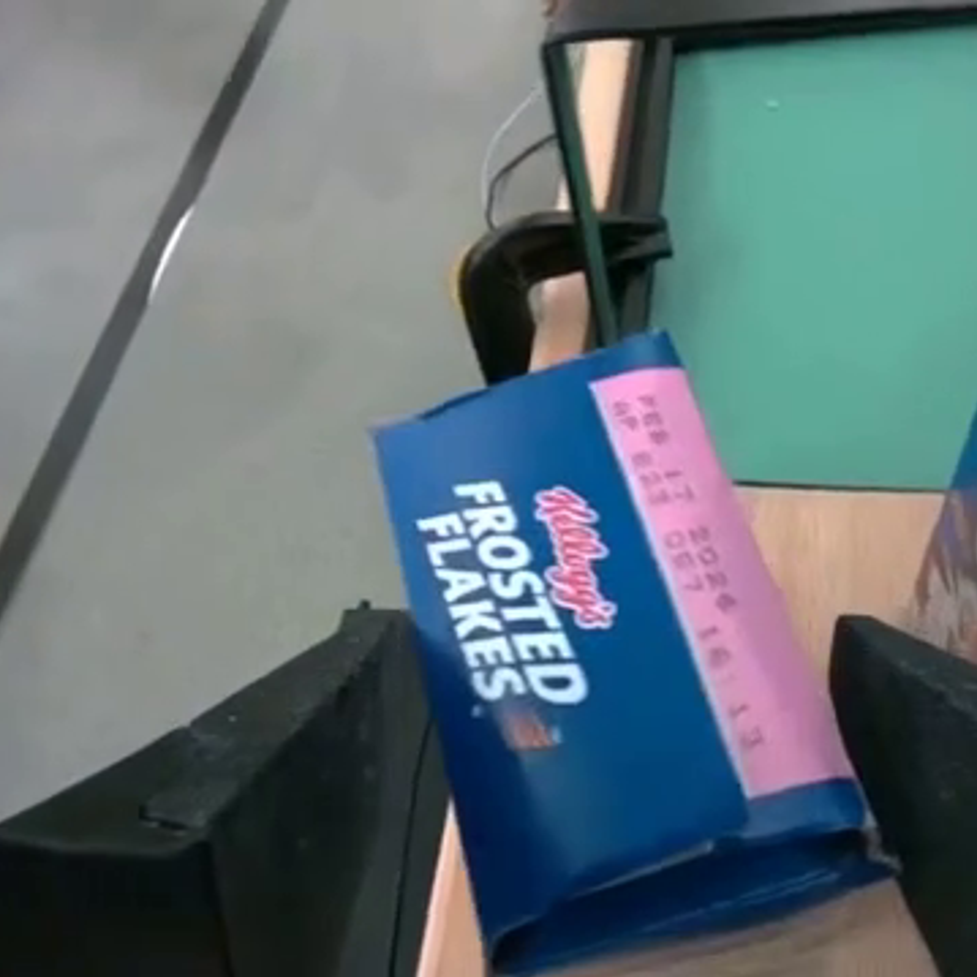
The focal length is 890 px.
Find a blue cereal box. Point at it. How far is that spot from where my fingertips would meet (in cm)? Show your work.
Where the fingertips would meet: pixel (620, 652), depth ≈ 11.0 cm
Blue cereal box: pixel (649, 771), depth ≈ 8.7 cm
Forward = object depth − fingertip depth = 8.7 − 11.0 = -2.3 cm
Right of the fingertips ≈ 0.1 cm
Down from the fingertips ≈ 0.8 cm
Distance = √(forward² + right² + down²) = √((-2.3)² + 0.1² + 0.8²) = 2.4 cm
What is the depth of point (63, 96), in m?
2.199
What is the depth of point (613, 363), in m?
0.111
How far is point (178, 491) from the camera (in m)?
1.457
